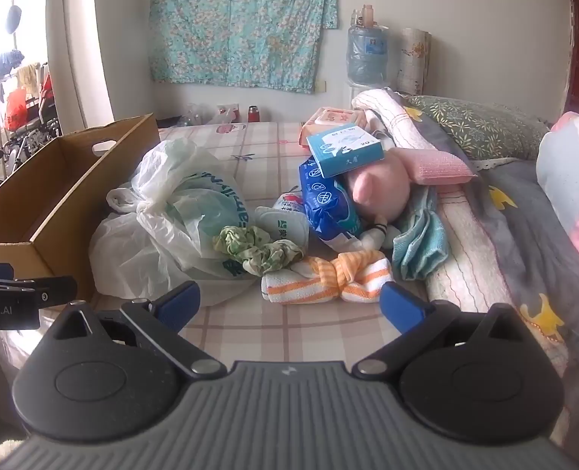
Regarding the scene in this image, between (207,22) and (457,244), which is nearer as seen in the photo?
(457,244)

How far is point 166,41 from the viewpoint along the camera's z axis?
5.089ft

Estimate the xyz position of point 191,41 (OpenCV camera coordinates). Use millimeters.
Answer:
(-699, -1360, 1565)

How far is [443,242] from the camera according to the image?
0.755 ft

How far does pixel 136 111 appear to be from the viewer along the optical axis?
1655mm

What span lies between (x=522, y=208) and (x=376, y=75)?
1.515 meters

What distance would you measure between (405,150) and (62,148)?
0.659 meters

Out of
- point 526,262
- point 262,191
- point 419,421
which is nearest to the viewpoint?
point 419,421

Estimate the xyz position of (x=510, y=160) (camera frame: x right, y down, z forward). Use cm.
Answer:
(46.2, -14.8, 44.2)

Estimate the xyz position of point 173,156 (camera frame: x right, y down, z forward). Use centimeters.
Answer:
(-13.3, -8.8, 29.3)

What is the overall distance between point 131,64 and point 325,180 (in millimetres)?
1973

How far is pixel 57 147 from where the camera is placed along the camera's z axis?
443 mm

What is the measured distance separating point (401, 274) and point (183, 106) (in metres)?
2.116

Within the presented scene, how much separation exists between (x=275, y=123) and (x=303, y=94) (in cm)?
132.8

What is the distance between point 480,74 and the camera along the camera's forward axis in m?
1.534

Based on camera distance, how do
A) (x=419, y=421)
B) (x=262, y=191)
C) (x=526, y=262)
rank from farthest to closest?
1. (x=262, y=191)
2. (x=526, y=262)
3. (x=419, y=421)

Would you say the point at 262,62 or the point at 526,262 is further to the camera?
the point at 262,62

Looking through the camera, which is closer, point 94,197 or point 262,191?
point 94,197

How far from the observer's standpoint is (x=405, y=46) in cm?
141.5

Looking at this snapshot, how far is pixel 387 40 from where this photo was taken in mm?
1429

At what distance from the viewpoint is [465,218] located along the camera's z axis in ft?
0.902

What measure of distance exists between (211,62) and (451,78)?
1.767 meters

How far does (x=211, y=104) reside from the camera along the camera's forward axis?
1.873 metres
